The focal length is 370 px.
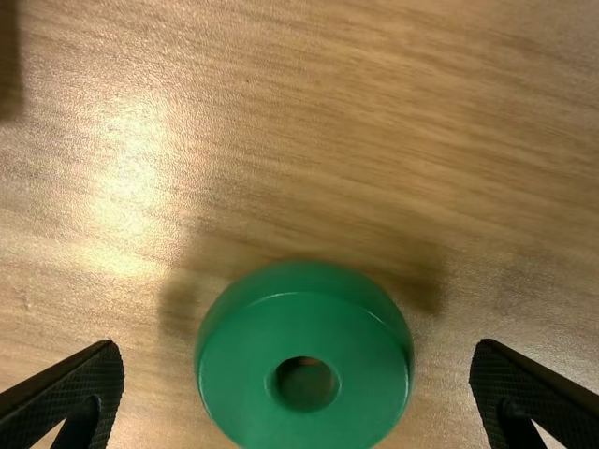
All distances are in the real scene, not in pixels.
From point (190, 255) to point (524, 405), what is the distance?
8.7cm

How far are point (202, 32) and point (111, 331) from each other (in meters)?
0.092

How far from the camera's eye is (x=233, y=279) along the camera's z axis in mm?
106

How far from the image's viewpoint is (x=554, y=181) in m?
0.095

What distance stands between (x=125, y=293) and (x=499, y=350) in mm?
102

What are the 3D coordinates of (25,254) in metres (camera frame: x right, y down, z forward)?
(-0.080, 0.009, 0.107)

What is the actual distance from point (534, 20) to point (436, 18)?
0.023 meters

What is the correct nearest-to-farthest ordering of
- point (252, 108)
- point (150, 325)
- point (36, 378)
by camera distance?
1. point (36, 378)
2. point (252, 108)
3. point (150, 325)

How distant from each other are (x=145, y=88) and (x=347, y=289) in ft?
0.235

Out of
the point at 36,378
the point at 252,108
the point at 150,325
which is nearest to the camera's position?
the point at 36,378

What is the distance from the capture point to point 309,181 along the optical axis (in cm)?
9.7

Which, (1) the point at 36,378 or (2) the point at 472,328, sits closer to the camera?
(1) the point at 36,378

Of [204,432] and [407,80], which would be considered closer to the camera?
[407,80]

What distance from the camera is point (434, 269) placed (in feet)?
0.339

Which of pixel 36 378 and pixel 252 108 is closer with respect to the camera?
pixel 36 378

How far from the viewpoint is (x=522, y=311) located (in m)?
0.106

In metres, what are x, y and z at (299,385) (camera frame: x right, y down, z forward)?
(0.002, 0.043, 0.098)

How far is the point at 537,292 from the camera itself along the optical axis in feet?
0.342

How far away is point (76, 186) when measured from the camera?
3.94 inches

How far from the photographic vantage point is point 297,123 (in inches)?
3.65

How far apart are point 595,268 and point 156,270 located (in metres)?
0.126

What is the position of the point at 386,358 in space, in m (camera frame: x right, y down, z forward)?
(0.023, 0.033, 0.089)

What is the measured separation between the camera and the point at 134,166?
0.098 meters
